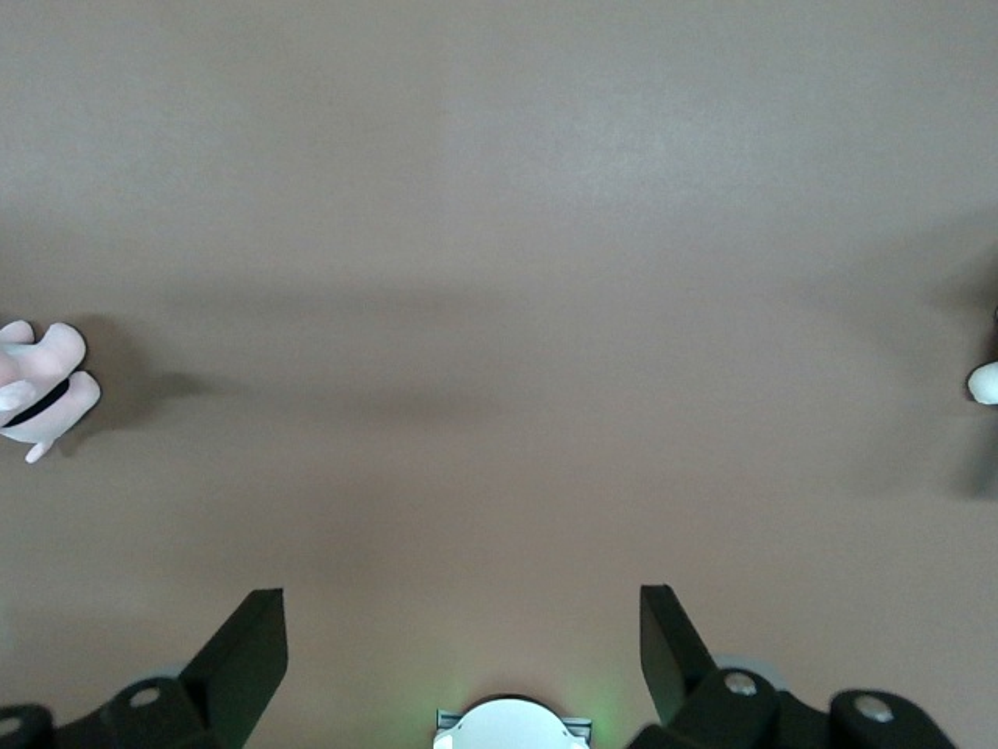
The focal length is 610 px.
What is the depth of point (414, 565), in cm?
66.6
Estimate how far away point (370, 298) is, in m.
0.589
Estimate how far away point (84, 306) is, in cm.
60.1
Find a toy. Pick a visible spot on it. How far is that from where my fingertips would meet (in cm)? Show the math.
Where the fingertips would meet: pixel (463, 596), depth ≈ 16.4 cm
Toy: pixel (47, 397), depth ≈ 57.2 cm
Ahead = object depth - fingertip depth = 57.2 - 16.4 = 40.8 cm
Right of the fingertips ≈ -42.5 cm
Down from the fingertips ≈ -4.0 cm
Distance = √(ahead² + right² + down²) = √(40.8² + (-42.5)² + (-4.0)²) = 59.0 cm
